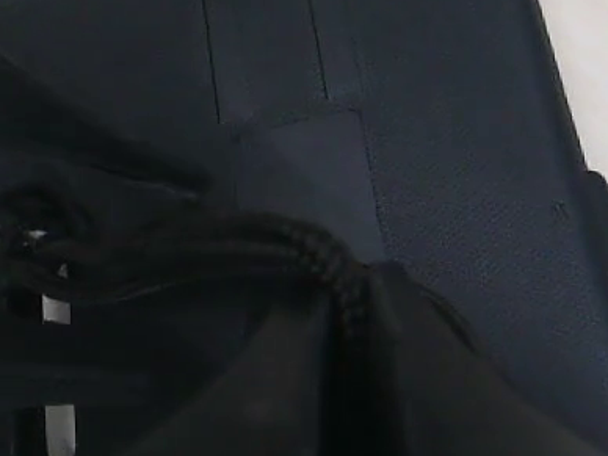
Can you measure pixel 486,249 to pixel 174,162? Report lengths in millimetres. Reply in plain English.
Pixel 486,249 and pixel 174,162 sit about 94 mm from each other.
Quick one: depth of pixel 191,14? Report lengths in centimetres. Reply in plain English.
Pixel 191,14 sits 25.3 cm from the camera.
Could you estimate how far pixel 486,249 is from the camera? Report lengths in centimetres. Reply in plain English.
Pixel 486,249 appears at a camera distance of 21.5 cm.
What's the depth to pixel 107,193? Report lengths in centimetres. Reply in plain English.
Pixel 107,193 appears at a camera distance of 25.0 cm.
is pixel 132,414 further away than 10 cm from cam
yes
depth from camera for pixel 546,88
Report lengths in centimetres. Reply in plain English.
Along the camera's viewing axis, pixel 546,88 is 22.3 cm out.
